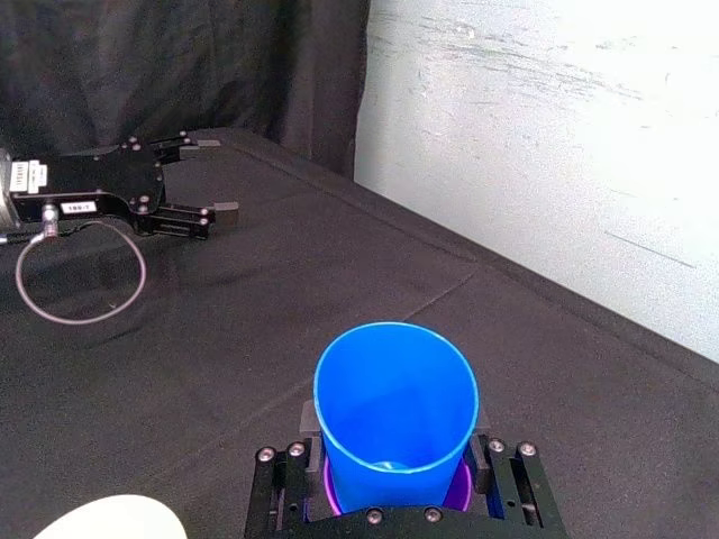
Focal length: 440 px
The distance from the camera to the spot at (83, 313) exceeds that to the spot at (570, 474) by 0.098m.
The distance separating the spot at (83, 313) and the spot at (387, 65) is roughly 0.717m.
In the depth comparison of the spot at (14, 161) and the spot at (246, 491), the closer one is the spot at (246, 491).
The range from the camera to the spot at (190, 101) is 0.740m.
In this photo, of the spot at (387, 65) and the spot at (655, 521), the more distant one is the spot at (387, 65).
